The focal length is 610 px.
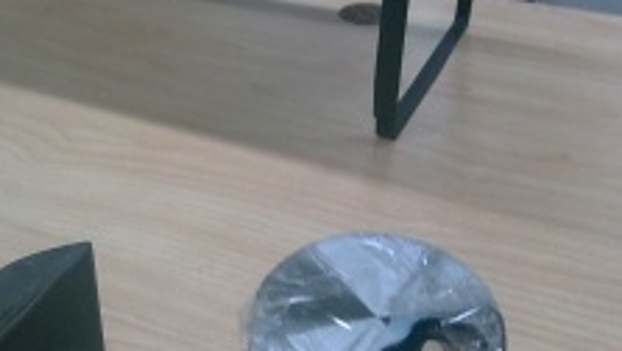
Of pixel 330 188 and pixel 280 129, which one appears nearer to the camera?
pixel 330 188

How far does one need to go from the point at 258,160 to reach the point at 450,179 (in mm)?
129

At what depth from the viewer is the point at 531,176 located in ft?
1.30

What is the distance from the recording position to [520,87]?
0.50 m

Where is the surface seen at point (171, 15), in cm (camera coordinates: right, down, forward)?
(-14.0, -16.1, 63.1)

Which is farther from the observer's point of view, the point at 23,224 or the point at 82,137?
the point at 82,137

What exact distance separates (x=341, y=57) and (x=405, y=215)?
0.738 ft

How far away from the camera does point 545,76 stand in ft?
1.69

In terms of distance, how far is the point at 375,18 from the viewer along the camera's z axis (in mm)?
621

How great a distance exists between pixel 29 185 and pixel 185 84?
15.9 cm

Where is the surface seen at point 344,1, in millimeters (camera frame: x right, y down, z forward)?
(36, -183, 660)

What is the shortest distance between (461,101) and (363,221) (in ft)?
0.56

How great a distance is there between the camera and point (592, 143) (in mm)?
429

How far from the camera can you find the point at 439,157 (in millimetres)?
417

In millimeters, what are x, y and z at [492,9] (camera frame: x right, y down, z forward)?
(186, -170, 636)

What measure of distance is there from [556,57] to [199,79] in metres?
0.31

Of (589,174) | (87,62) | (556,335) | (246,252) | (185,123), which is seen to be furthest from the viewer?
(87,62)

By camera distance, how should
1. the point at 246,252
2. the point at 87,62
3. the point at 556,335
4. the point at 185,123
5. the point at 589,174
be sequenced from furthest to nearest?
the point at 87,62 > the point at 185,123 > the point at 589,174 > the point at 246,252 > the point at 556,335

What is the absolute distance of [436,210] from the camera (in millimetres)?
369

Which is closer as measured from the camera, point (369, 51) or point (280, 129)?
point (280, 129)

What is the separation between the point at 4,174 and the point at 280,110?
0.652 ft

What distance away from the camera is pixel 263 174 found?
403 millimetres

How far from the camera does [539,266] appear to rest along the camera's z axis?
1.075ft
